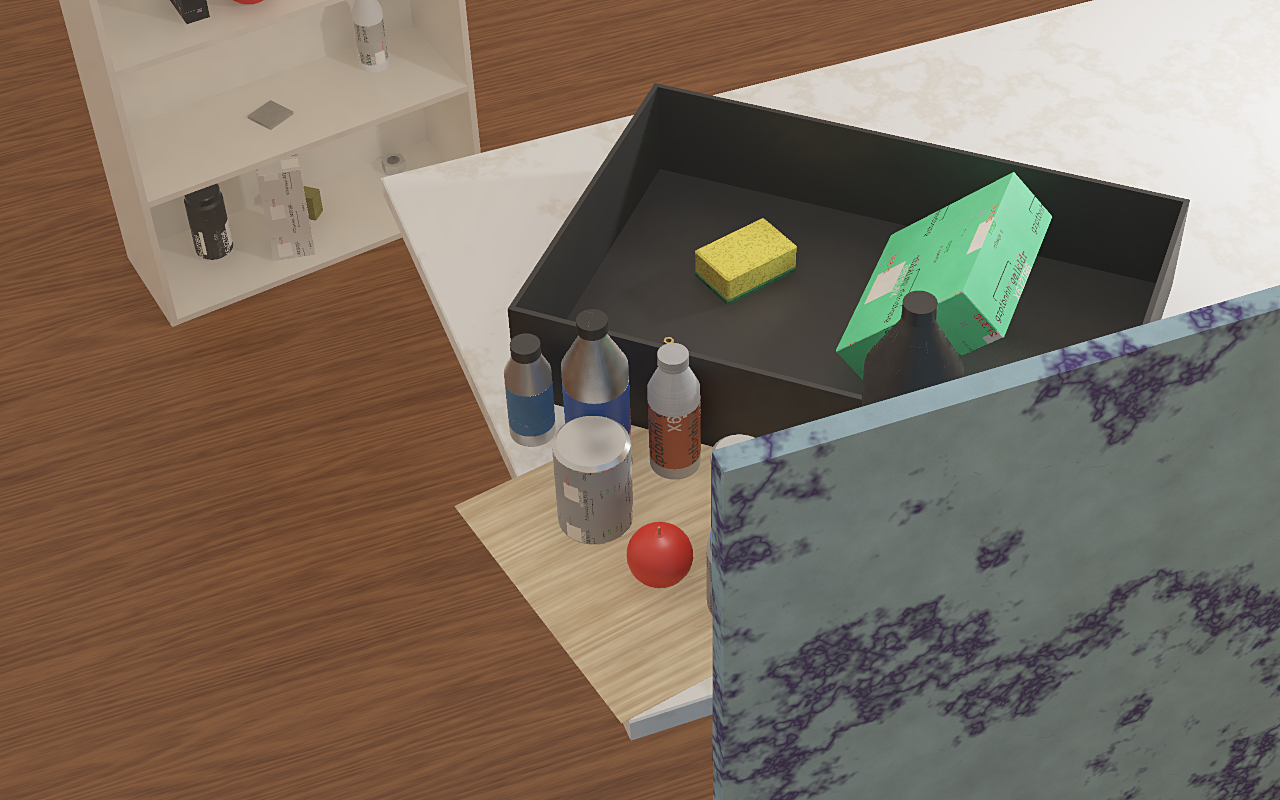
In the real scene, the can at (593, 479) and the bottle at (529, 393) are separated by 15 cm, point to point.
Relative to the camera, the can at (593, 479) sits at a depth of 192 cm.
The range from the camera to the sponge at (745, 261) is 222 cm.
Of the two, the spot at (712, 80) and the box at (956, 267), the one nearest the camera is the box at (956, 267).
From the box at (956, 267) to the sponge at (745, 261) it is 27 cm.
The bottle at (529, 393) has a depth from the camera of 204 cm.
